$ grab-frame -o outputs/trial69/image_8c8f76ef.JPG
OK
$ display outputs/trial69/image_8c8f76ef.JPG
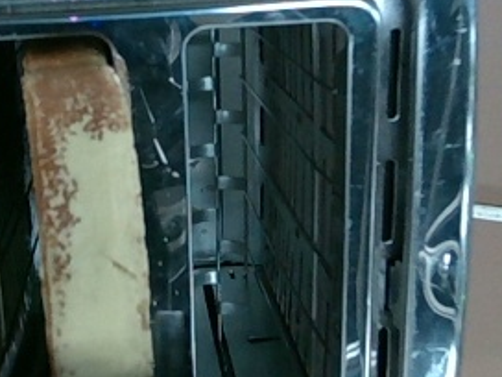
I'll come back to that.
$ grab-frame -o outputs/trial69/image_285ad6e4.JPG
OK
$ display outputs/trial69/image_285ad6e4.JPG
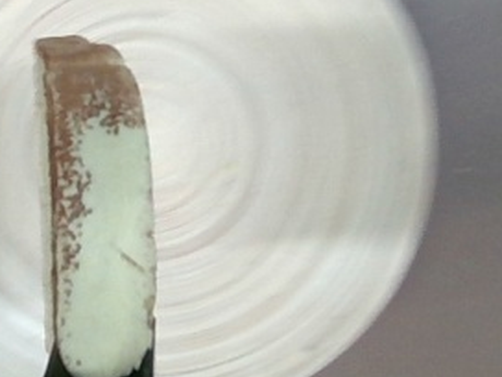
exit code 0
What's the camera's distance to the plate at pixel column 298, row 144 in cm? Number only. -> 40.6
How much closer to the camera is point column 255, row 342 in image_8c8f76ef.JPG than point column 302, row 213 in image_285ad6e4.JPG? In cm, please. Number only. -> 15.8
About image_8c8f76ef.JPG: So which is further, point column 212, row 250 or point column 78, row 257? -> point column 212, row 250
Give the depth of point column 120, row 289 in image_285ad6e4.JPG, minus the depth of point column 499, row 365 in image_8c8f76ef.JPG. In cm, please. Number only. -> -30.0
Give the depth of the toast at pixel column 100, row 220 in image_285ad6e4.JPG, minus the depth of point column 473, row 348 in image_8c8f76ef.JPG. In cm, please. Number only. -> -29.7
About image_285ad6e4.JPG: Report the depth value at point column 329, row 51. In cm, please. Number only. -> 38.9
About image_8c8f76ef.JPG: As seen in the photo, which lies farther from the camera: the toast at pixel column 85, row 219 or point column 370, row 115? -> point column 370, row 115
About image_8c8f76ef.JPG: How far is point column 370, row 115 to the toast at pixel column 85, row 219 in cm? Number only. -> 7.2
